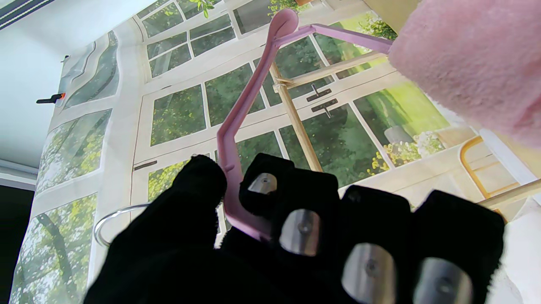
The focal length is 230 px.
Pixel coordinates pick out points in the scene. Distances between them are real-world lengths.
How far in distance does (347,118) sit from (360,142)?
84 mm

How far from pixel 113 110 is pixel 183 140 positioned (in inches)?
12.71

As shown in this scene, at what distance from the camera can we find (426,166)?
519 millimetres

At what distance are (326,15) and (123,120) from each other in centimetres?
76.8

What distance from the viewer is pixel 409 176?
51.6cm

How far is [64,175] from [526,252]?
1.169 m

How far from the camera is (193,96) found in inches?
29.84

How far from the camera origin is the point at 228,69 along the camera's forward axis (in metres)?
0.780

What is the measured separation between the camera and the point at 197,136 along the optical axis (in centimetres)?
68.7

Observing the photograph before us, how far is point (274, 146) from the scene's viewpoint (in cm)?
62.8

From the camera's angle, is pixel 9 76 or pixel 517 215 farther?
pixel 9 76

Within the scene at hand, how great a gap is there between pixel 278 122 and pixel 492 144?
49.4 cm

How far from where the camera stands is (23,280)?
1.874ft

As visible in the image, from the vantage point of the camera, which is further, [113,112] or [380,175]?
[113,112]

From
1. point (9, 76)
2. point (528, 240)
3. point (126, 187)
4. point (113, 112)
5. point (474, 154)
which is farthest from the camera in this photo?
point (9, 76)

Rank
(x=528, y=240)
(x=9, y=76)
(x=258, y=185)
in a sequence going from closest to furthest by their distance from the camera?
(x=258, y=185) → (x=528, y=240) → (x=9, y=76)

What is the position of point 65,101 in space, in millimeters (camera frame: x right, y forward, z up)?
(-813, 876, 198)

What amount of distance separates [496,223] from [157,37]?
3.789 ft

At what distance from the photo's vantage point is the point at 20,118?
1172mm

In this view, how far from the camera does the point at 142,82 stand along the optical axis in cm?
83.5

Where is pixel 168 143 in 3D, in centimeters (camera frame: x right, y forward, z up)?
(-32.2, 68.8, 2.8)

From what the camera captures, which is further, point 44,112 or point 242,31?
point 44,112

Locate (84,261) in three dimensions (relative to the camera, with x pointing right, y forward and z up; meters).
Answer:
(-0.476, 0.564, -0.268)
